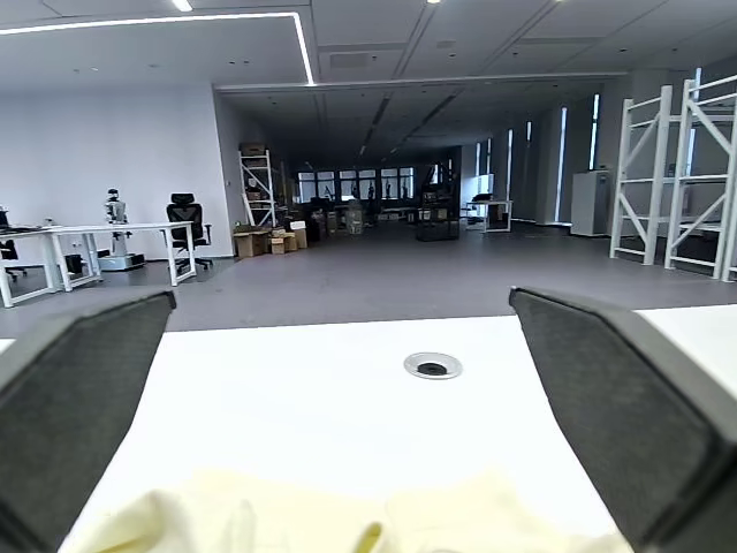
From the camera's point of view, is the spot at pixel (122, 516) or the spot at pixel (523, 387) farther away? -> the spot at pixel (523, 387)
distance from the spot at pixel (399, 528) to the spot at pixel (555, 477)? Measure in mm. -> 116 millimeters
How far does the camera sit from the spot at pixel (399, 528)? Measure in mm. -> 201 millimeters
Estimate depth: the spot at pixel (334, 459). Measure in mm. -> 261 millimeters
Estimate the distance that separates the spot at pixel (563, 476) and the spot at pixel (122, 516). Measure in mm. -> 285 millimeters
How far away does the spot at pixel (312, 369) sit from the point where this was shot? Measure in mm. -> 420 millimeters
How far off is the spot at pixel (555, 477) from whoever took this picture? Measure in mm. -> 237 millimeters
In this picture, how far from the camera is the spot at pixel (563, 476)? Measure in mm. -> 238 millimeters
